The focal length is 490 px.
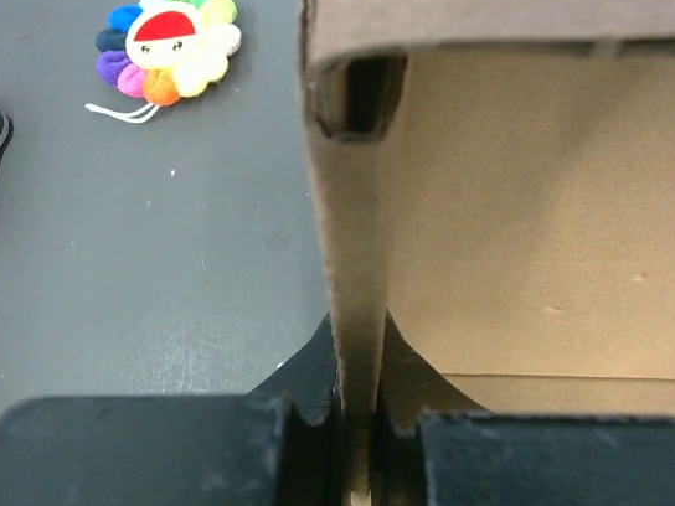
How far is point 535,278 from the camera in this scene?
0.150 meters

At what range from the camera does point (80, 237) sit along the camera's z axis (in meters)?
0.236

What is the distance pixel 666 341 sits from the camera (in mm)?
170

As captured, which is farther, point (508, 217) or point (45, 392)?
point (45, 392)

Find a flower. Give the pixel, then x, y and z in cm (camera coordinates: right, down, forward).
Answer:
(168,41), at (-8.0, -10.0, 23.0)

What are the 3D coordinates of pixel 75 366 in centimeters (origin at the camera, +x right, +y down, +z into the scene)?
(-11.9, 5.2, 22.4)

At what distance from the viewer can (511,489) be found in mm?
30

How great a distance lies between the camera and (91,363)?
0.223m

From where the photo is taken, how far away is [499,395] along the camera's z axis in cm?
19.5

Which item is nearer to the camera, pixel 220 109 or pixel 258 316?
pixel 258 316

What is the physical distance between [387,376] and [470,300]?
3.25 inches

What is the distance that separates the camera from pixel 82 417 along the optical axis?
0.112 feet

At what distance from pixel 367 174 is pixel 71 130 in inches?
9.72

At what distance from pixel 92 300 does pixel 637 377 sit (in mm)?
241

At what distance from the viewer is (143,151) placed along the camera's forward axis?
24.1 cm

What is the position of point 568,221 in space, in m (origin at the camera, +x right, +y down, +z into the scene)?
(0.064, -0.009, 0.131)

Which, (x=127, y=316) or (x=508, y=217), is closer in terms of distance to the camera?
(x=508, y=217)
